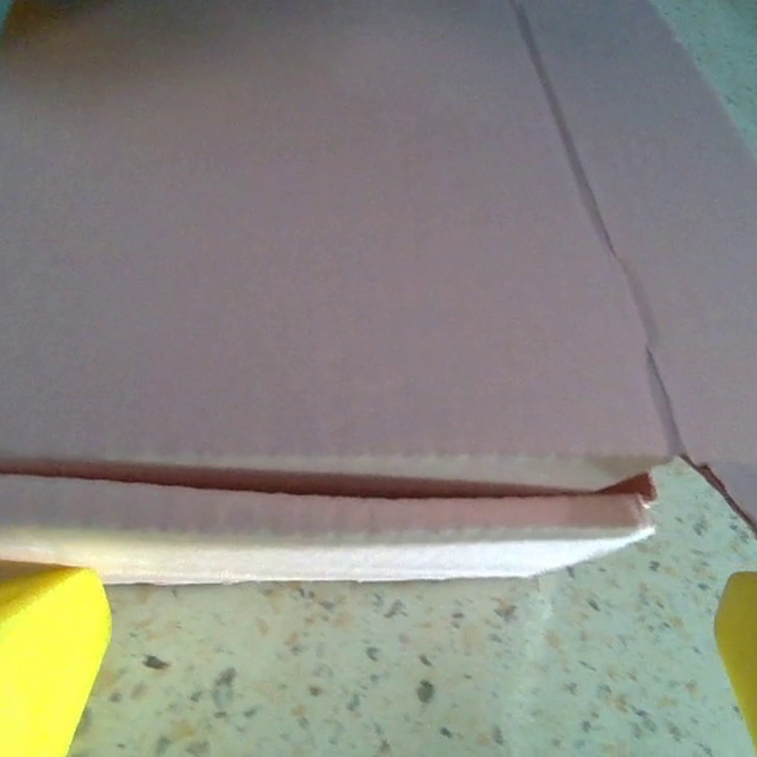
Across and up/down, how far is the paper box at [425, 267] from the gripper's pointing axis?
You'd move 2 millimetres right and 46 millimetres up.
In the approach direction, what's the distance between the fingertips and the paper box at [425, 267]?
Around 21 millimetres forward.
